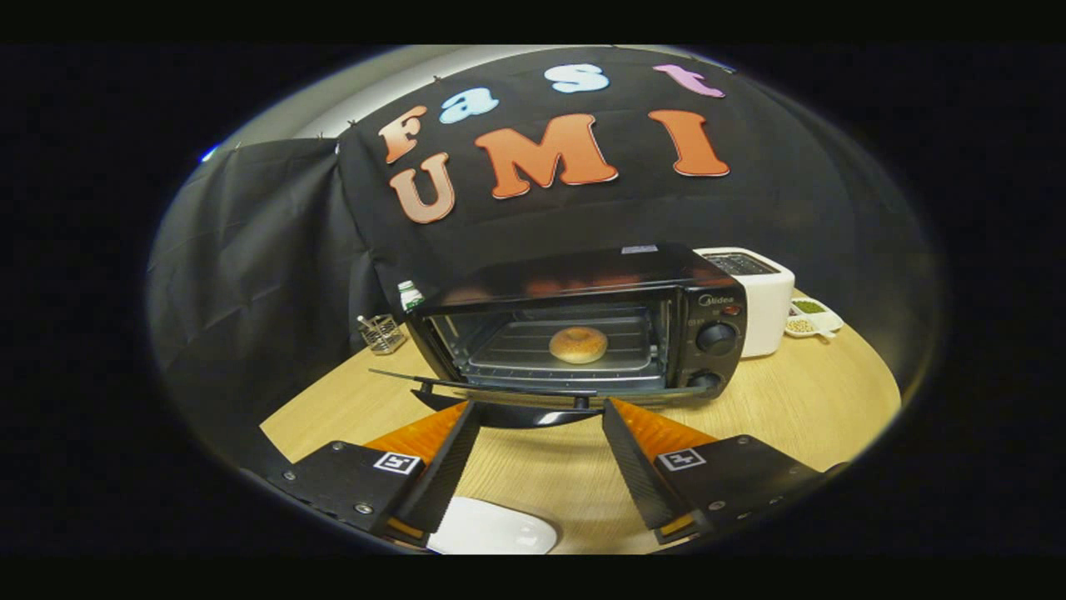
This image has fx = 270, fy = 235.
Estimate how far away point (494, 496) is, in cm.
24.1
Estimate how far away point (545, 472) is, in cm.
26.8
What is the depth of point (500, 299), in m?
0.297
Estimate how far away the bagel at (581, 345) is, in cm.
38.6
